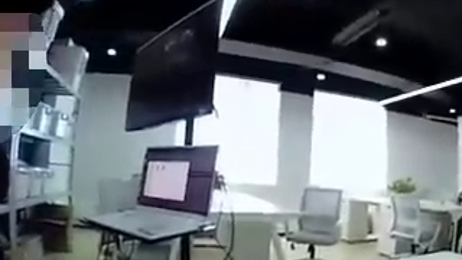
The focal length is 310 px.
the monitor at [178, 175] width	20.9 centimeters
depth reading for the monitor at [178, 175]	95.5 centimeters
